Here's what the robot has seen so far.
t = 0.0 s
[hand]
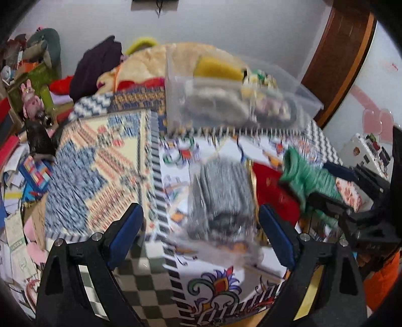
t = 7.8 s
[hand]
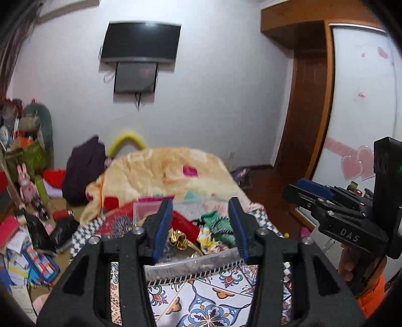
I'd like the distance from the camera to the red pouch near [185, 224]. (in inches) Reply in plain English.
The red pouch near [185, 224] appears at a camera distance of 10.5 inches.
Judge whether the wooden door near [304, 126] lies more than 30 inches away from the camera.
Yep
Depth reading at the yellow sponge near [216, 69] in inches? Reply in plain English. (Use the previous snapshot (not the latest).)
The camera sees the yellow sponge near [216, 69] at a depth of 6.6 inches.
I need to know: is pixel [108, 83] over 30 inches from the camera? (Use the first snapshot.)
Nope
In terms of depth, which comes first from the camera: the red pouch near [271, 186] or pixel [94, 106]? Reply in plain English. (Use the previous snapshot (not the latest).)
Of the two, the red pouch near [271, 186] and pixel [94, 106], the one nearest the camera is the red pouch near [271, 186].
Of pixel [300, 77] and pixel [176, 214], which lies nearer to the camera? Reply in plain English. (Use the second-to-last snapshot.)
Weighing pixel [300, 77] against pixel [176, 214] for camera distance, the nearer is pixel [176, 214].
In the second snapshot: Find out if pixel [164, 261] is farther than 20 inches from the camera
Nope
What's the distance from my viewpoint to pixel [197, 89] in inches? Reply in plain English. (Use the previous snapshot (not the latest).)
The depth at pixel [197, 89] is 5.8 inches.
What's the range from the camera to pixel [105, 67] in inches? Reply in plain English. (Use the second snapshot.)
The photo places pixel [105, 67] at a depth of 41.5 inches.
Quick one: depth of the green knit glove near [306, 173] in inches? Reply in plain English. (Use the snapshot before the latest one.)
The photo places the green knit glove near [306, 173] at a depth of 5.4 inches.
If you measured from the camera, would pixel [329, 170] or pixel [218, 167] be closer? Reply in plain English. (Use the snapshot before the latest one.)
Between pixel [218, 167] and pixel [329, 170], the nearer to the camera turns out to be pixel [218, 167].
